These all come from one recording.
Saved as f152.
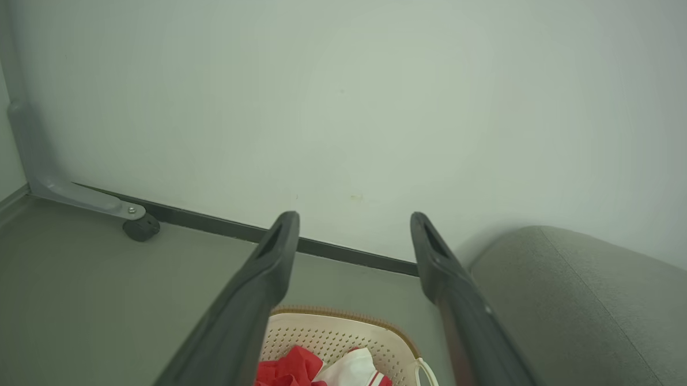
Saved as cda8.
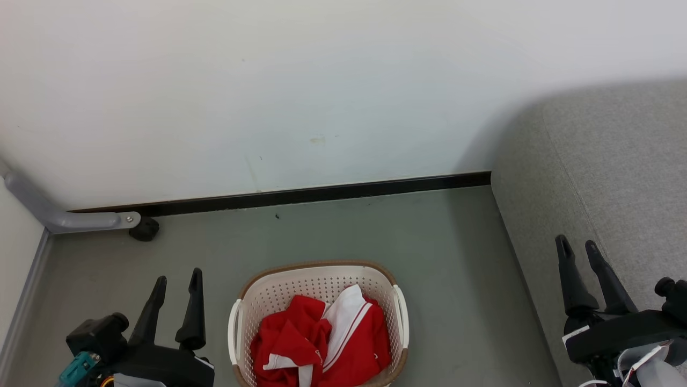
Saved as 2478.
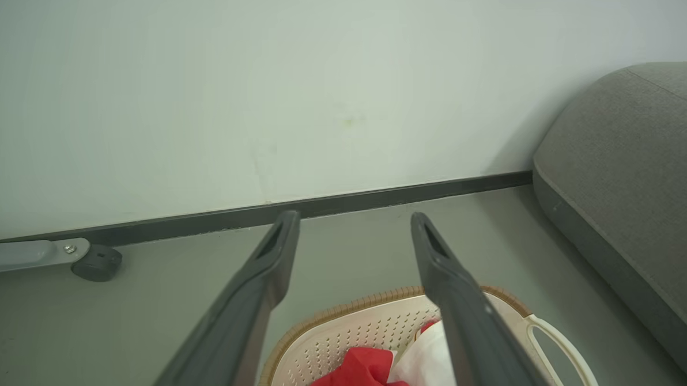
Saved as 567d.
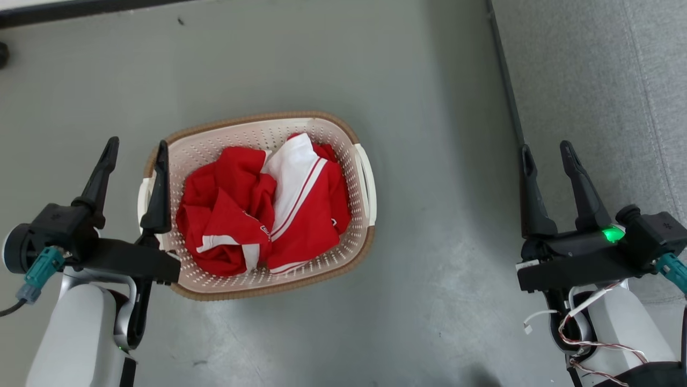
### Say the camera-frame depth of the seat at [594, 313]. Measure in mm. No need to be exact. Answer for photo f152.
Relative to the camera, the seat at [594, 313] sits at a depth of 439 mm.

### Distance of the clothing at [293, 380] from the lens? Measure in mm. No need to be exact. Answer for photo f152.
The clothing at [293, 380] is at a depth of 370 mm.

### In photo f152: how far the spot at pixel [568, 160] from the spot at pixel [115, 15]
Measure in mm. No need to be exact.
Measured in 3D, the distance from the spot at pixel [568, 160] to the spot at pixel [115, 15] is 891 mm.

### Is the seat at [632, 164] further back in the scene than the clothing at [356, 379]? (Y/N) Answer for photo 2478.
Y

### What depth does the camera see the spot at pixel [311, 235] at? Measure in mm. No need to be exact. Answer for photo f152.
In camera coordinates, the spot at pixel [311, 235] has a depth of 702 mm.

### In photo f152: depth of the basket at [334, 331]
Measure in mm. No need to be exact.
The basket at [334, 331] lies at roughly 471 mm from the camera.

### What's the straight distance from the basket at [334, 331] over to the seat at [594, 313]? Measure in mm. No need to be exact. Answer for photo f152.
The real-world distance between the basket at [334, 331] and the seat at [594, 313] is approximately 459 mm.

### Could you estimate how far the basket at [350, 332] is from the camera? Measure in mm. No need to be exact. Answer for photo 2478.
In camera coordinates, the basket at [350, 332] has a depth of 308 mm.

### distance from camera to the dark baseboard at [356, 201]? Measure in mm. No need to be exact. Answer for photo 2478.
The camera is separated from the dark baseboard at [356, 201] by 556 mm.

